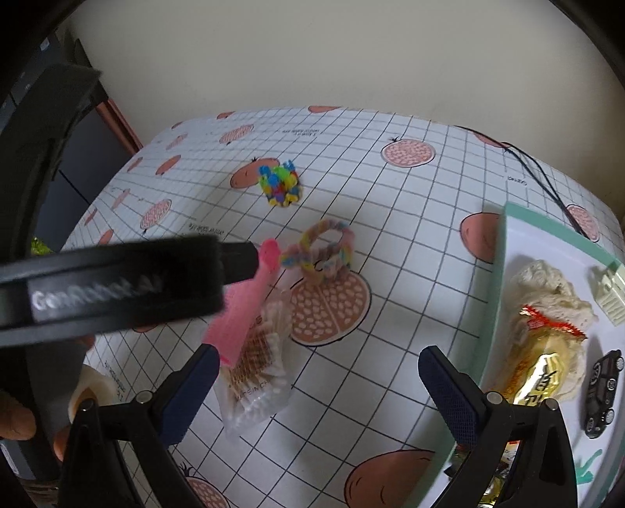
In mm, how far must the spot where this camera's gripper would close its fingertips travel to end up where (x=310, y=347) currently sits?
42

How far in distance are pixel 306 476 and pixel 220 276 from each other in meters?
0.152

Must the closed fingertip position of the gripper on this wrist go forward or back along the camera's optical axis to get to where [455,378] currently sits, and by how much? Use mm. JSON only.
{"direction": "back", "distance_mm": 55}

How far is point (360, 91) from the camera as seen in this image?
1.175 ft

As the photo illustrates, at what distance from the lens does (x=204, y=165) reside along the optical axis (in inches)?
13.74

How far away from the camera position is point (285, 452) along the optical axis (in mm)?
133

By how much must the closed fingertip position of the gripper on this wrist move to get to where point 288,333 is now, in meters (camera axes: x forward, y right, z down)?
(0.040, -0.022, 0.005)

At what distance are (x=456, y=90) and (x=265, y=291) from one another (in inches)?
16.69

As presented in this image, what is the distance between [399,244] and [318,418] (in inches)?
5.86

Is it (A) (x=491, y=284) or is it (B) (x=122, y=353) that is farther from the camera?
(B) (x=122, y=353)

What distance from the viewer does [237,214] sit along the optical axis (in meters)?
0.257

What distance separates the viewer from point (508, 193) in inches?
7.59

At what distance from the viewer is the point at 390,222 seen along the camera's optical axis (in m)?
0.206

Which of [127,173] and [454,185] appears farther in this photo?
[127,173]

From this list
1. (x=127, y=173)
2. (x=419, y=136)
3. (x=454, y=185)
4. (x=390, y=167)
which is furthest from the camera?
(x=127, y=173)

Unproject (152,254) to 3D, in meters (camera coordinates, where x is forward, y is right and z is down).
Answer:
(0.044, -0.037, -0.005)

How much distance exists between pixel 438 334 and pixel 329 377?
0.082 meters

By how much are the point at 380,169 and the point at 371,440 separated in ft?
0.845

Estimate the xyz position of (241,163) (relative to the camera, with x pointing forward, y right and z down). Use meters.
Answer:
(0.316, -0.112, -0.165)

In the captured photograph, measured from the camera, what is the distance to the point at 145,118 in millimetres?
798

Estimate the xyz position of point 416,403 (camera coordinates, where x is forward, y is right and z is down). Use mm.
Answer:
(132, 65, 84)

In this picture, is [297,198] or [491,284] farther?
[297,198]

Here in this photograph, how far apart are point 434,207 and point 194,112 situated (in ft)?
2.830

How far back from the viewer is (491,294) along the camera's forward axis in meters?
0.146

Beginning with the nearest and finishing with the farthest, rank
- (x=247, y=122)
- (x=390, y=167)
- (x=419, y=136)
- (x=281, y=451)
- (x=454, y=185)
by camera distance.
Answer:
(x=281, y=451)
(x=454, y=185)
(x=390, y=167)
(x=419, y=136)
(x=247, y=122)

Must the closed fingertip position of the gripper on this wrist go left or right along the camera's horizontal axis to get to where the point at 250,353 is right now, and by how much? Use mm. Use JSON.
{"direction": "left", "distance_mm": 42}

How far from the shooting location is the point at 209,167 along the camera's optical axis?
34.0 centimetres
